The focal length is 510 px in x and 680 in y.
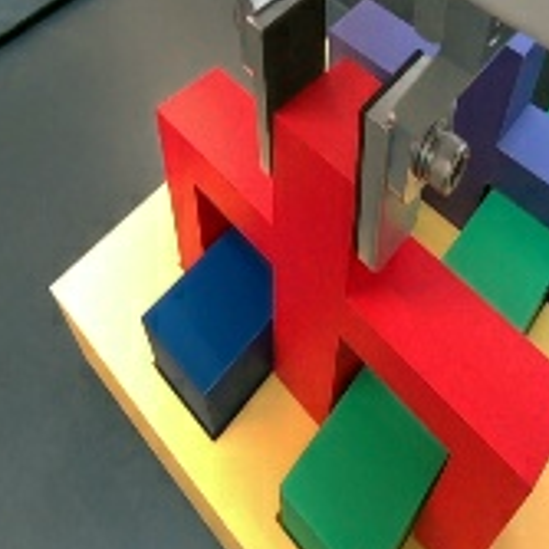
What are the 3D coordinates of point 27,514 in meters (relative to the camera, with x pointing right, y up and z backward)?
(-0.117, -0.086, -0.247)

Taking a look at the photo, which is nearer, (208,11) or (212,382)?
(212,382)

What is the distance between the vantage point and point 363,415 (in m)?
0.175

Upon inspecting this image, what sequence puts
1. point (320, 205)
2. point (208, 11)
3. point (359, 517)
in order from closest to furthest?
point (320, 205) < point (359, 517) < point (208, 11)

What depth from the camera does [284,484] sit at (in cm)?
16.6

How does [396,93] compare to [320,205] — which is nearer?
[396,93]

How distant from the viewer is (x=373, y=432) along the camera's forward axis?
0.173 metres

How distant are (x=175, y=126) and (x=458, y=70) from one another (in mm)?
109

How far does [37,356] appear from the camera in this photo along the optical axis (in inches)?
11.25

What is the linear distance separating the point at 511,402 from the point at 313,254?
0.202 feet

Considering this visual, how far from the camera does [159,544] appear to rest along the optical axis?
0.781ft

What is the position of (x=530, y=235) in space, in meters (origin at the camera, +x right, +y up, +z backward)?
(0.107, 0.012, -0.208)

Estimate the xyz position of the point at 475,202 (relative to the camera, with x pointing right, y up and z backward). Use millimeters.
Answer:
(93, 25, -233)

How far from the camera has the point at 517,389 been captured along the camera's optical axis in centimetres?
13.1

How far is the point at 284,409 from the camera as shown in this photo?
0.208 m

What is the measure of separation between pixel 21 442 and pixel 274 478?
0.477 feet

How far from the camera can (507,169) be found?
21.1 centimetres

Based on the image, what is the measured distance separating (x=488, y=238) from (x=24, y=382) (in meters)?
0.239

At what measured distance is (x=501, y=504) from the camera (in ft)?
0.428

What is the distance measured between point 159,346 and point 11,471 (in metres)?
0.117

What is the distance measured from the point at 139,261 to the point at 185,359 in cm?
7.1

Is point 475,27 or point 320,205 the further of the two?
point 320,205

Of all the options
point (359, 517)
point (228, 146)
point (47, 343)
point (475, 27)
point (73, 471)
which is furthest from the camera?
point (47, 343)
